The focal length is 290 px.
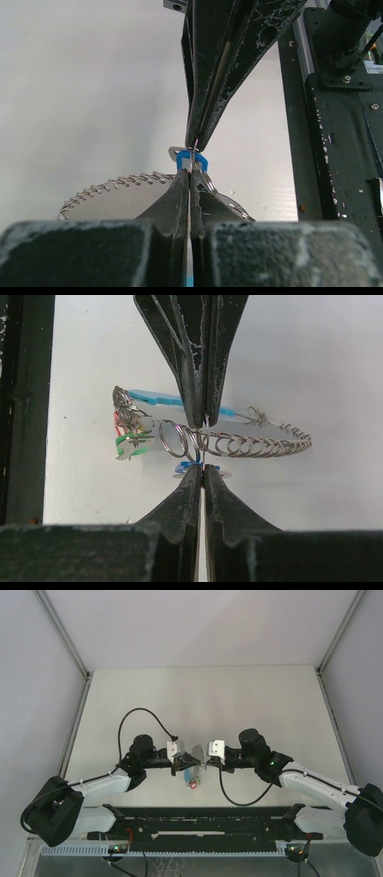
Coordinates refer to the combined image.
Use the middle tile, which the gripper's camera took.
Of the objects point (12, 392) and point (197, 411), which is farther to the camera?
point (12, 392)

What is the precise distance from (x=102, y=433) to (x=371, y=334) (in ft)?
1.17

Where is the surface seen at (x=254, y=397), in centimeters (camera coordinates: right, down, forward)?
(6.8, -4.5, 31.3)

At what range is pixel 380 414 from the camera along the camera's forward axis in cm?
33.9

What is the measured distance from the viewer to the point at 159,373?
0.983ft

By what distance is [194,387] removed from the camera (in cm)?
13.2

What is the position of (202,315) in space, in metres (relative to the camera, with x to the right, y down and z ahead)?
(0.004, -0.048, 0.113)

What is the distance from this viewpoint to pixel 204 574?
0.273 feet

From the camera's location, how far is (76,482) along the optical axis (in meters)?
0.26

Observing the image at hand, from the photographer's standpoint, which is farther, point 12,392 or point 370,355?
point 370,355

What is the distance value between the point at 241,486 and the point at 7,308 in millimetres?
283

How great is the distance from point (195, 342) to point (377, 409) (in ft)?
1.03

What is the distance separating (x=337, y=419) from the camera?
1.070 feet

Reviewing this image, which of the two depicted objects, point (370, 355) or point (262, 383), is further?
point (370, 355)

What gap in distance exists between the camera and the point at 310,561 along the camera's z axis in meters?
0.03

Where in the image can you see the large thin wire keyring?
(255, 446)

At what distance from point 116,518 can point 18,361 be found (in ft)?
0.60

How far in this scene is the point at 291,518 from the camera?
288 mm
